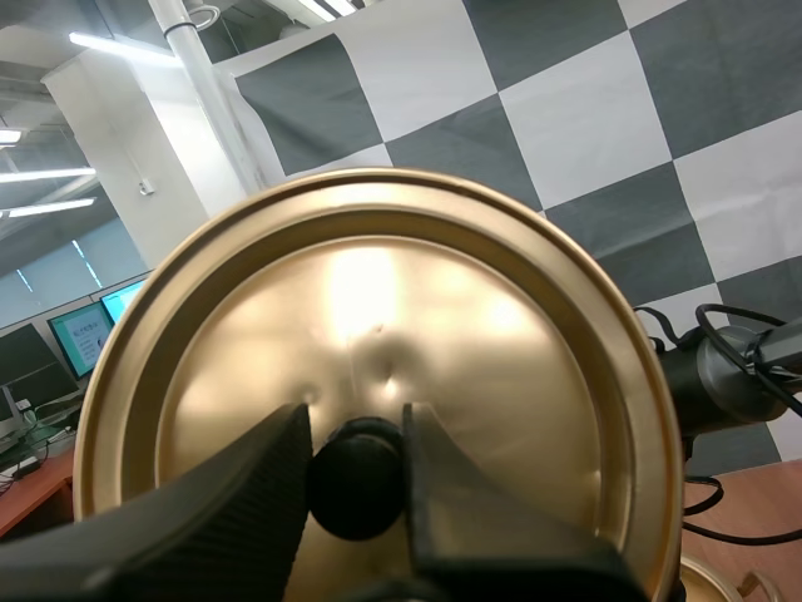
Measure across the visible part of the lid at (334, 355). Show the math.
Real size: about 16.8 cm
Edges: (118, 324), (671, 404)
Size in the image = sqrt((671 - 118)^2 + (404 - 324)^2) = 559 px
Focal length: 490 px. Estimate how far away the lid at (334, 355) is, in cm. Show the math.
Distance = focal length * real size / size in the image = 490 * 16.8 / 559 = 14.7 cm
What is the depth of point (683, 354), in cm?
38.8
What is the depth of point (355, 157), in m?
0.65
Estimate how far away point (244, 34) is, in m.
4.07
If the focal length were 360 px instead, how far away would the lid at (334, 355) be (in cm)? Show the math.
Distance = focal length * real size / size in the image = 360 * 16.8 / 559 = 10.8 cm
